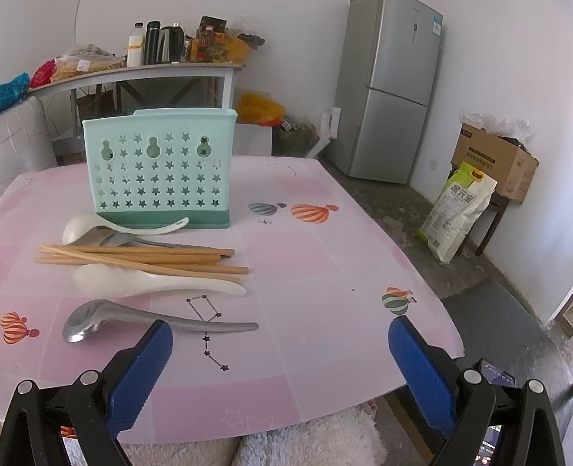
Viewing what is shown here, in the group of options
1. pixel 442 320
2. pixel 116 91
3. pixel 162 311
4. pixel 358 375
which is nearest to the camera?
pixel 358 375

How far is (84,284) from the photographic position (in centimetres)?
21.1

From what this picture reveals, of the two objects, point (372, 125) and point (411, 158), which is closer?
point (372, 125)

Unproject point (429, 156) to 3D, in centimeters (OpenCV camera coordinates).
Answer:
(120.5, -65.7, 196.0)

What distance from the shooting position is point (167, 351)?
9.9 cm

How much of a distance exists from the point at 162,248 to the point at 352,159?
6.294 ft

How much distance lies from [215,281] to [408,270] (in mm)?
250

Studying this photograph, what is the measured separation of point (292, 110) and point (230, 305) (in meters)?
2.309

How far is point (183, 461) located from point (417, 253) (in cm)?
141.9

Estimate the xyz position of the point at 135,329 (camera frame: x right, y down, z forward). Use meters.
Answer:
(-0.125, 0.079, 0.187)

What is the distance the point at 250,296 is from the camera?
0.808 ft

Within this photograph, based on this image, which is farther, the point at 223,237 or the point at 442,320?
the point at 223,237

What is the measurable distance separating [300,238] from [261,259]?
0.233ft

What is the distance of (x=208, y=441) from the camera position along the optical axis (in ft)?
0.421

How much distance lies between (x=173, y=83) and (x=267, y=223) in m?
1.912

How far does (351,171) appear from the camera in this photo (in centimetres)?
202.4

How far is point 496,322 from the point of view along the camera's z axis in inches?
12.81

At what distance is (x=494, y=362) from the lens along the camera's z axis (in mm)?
254

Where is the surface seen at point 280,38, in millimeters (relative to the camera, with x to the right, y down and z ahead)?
(-37, -1653, 1840)

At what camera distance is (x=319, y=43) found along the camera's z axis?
1.912 metres

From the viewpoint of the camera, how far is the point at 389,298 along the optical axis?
0.896ft

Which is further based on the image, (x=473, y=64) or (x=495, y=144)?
(x=473, y=64)

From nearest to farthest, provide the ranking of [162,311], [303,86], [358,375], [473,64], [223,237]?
[358,375] → [162,311] → [223,237] → [473,64] → [303,86]
